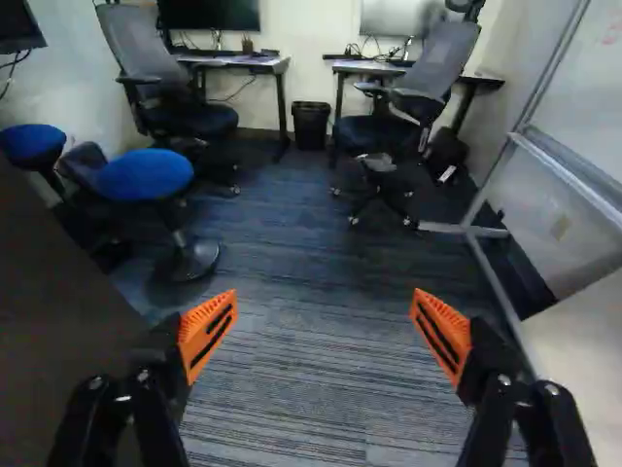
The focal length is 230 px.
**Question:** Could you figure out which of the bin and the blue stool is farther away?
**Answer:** bin

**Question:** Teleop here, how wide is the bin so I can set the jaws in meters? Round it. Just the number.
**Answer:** 0.3

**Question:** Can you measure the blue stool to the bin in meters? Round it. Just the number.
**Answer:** 1.8

